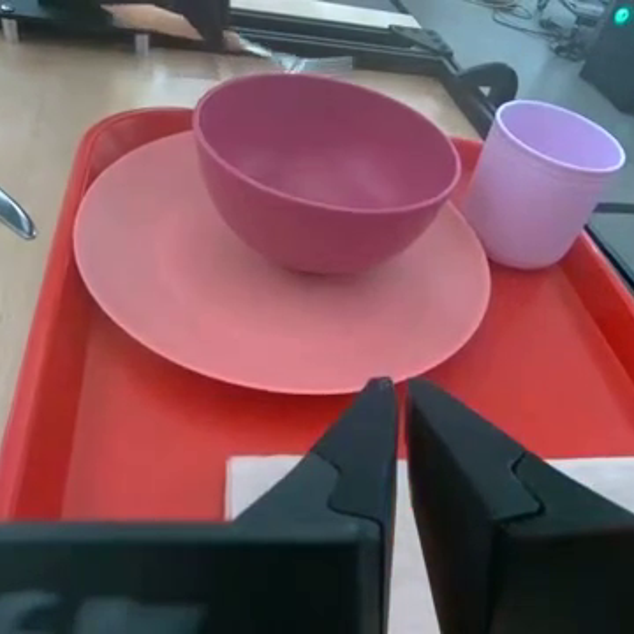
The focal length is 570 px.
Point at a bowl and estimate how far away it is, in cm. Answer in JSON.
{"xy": [330, 168], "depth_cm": 38.0}
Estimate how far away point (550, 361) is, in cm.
35.1
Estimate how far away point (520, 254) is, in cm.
38.8
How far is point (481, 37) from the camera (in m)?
3.42
